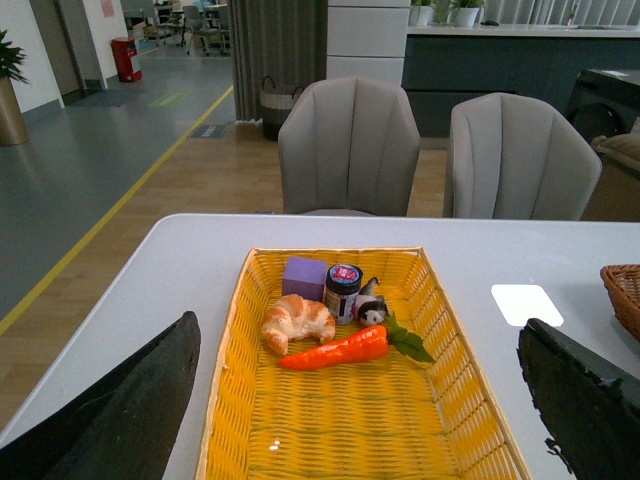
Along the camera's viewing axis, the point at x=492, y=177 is 106.6 centimetres out.
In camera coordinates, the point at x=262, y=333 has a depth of 52.2 centimetres.
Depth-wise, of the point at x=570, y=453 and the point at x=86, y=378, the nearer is the point at x=570, y=453.
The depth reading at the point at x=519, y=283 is 68.9 centimetres.
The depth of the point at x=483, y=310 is 62.4 centimetres.
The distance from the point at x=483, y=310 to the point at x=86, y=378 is 57.2 centimetres.
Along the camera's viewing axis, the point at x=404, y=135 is 107.0 centimetres out.
